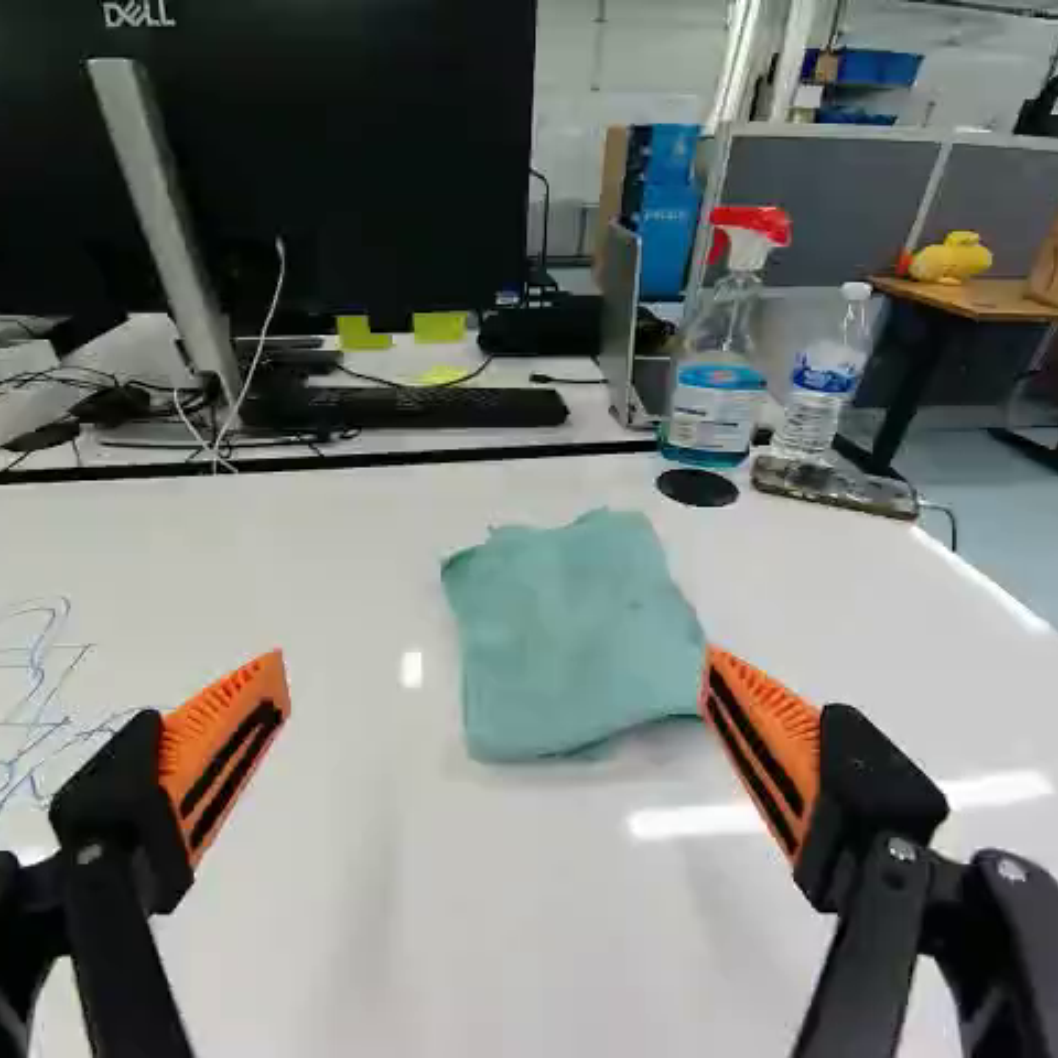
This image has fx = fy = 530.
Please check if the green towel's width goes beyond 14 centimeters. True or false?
True

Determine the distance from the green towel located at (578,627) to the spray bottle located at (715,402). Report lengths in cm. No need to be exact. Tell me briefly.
Around 36 centimeters.

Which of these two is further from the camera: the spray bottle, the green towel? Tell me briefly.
The spray bottle.

